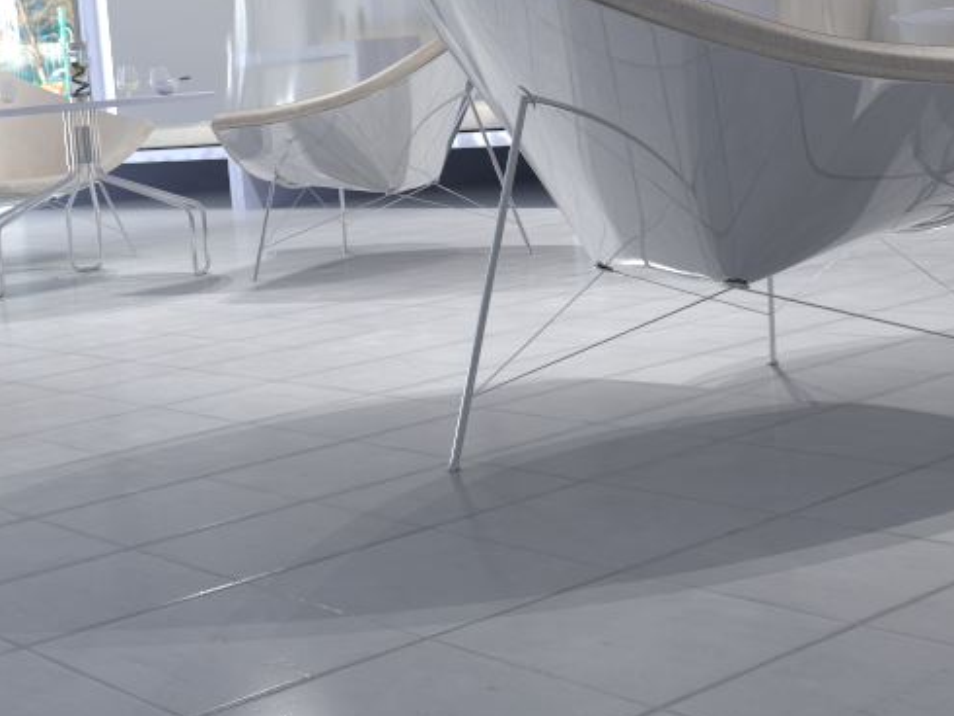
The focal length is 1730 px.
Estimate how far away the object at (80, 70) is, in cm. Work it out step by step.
Edges: (76, 40), (80, 100)
Real size: about 18.1 cm
Apparent size = sqrt((80 - 76)^2 + (100 - 40)^2) = 60 px
Distance = focal length * real size / apparent size = 1730 * 18.1 / 60 = 521.9 cm
